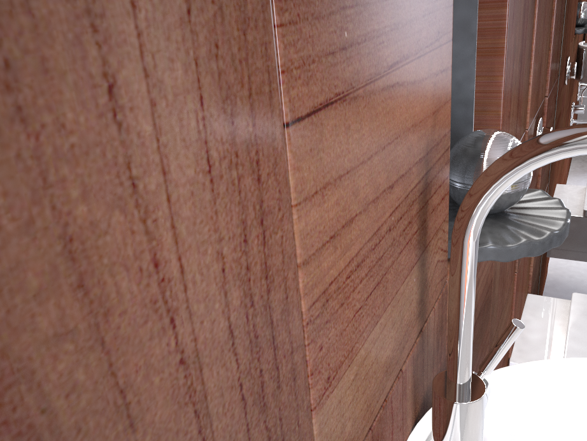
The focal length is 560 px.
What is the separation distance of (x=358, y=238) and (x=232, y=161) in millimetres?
148

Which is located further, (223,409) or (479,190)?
(479,190)

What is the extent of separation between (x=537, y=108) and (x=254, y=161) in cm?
115

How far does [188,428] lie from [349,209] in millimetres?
161

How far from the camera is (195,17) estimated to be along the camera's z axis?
0.62 feet

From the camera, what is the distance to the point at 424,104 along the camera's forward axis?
1.45 ft

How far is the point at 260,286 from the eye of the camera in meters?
0.24

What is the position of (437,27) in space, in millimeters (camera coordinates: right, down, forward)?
(116, -154, 453)

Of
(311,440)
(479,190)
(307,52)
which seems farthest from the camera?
(479,190)

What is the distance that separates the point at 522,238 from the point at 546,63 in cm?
84

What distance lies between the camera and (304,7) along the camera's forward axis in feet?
0.83

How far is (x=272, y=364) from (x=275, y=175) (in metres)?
0.09

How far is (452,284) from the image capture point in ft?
1.34

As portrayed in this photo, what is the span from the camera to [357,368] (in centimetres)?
37

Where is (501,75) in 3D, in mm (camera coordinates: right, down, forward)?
(292, -204, 793)

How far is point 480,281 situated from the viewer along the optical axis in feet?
2.62

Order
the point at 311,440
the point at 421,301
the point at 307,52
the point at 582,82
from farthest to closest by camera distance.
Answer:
the point at 582,82 > the point at 421,301 > the point at 311,440 > the point at 307,52

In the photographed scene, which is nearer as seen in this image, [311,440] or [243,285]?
[243,285]

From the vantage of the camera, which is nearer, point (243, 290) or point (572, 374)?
point (243, 290)

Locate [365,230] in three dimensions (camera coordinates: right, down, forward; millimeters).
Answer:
(46, 6, 355)

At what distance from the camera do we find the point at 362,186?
1.12ft

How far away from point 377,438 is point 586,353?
1035mm

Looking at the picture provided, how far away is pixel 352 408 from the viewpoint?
370mm
